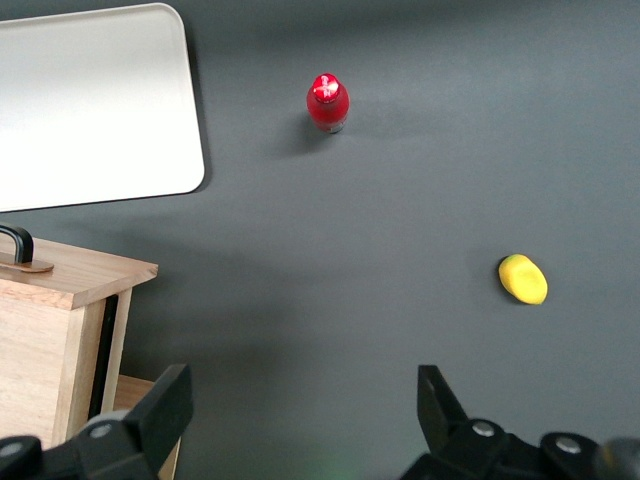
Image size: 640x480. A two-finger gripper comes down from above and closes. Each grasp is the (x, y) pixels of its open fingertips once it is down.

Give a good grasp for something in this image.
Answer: [[293, 94], [359, 101]]

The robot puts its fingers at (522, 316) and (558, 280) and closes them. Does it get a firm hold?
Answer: No

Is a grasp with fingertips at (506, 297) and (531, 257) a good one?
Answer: Yes

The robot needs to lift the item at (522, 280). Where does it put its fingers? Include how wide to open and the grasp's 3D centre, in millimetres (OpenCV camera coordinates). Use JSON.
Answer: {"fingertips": [[500, 293], [536, 263]], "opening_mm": 72, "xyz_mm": [303, 59, 599]}

